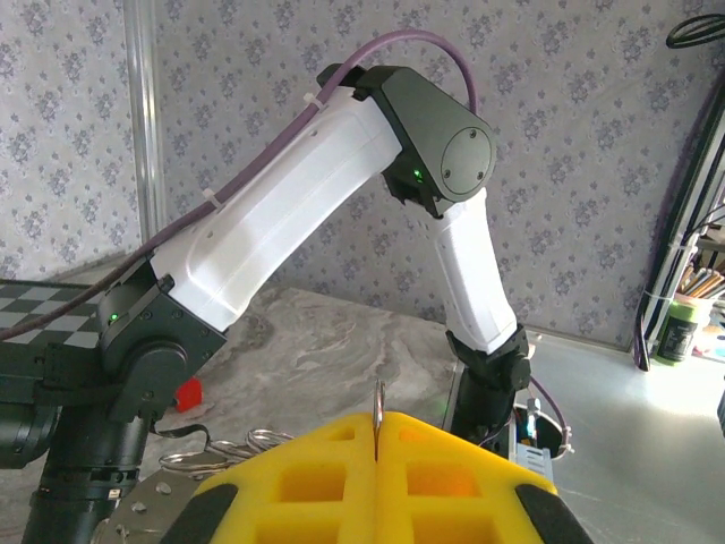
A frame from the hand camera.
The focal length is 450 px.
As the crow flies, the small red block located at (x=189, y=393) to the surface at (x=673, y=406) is 26.4in.
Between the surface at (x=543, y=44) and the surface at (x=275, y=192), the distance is 23.9in.
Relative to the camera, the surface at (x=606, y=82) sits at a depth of 26.8in.
